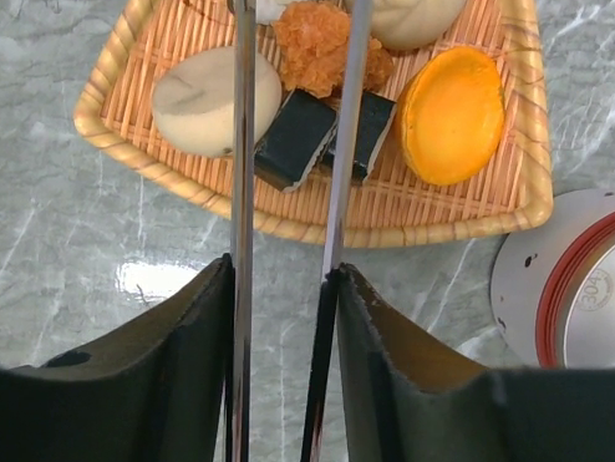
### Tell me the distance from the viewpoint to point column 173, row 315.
roughly 0.098 m

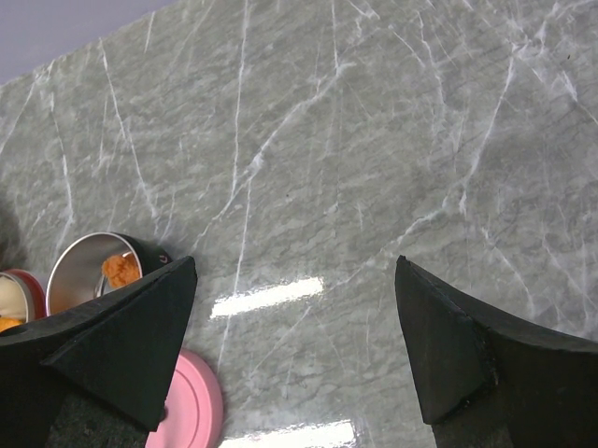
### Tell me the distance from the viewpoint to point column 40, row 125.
roughly 0.521 m

